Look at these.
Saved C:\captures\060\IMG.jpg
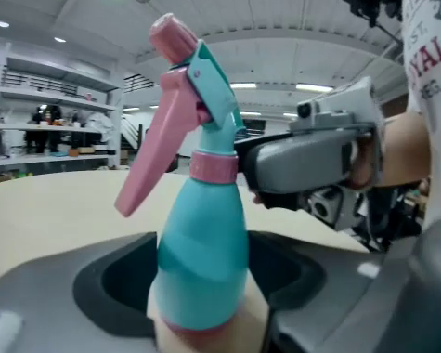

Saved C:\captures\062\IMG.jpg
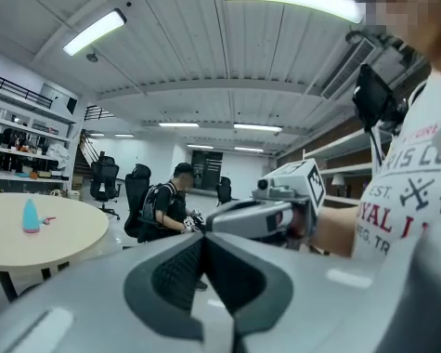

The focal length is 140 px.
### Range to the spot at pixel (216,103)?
roughly 3.05 metres

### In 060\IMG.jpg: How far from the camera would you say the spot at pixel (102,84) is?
roughly 1.55 metres

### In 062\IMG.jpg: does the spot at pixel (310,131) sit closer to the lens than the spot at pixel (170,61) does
nope

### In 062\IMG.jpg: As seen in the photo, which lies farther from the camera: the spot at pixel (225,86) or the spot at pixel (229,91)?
the spot at pixel (229,91)

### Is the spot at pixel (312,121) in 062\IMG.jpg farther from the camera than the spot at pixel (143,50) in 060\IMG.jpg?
yep

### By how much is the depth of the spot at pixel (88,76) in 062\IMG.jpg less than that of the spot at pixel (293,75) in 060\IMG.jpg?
1.01 metres

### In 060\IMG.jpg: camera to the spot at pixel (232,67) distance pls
roughly 2.75 metres

